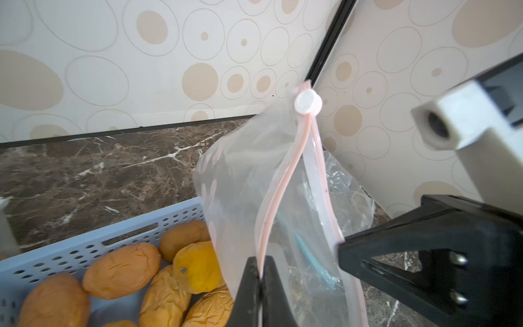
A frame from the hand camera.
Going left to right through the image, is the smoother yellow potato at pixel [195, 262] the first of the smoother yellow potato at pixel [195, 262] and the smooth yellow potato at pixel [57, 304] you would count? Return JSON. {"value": "no"}
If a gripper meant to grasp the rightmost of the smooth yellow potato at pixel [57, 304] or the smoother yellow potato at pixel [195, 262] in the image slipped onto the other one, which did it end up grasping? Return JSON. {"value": "the smooth yellow potato"}
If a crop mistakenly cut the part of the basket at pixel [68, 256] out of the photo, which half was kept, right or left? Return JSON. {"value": "right"}
